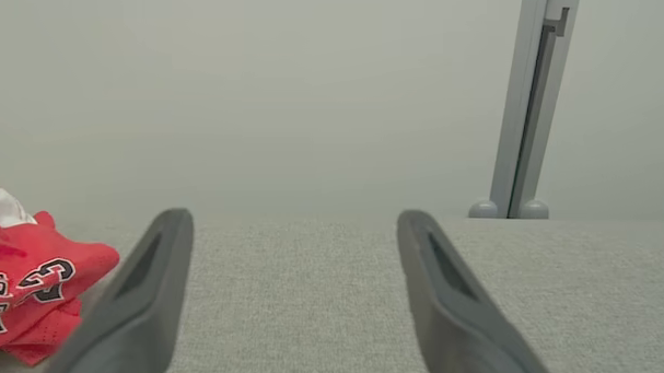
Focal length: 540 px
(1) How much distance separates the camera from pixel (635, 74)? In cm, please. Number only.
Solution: 69.5
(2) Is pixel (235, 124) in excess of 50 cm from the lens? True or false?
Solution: True.
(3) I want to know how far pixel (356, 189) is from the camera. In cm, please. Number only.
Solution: 76.2
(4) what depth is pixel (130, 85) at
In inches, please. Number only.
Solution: 27.4
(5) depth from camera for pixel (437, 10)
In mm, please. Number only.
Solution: 660
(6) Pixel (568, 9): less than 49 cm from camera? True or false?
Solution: False.
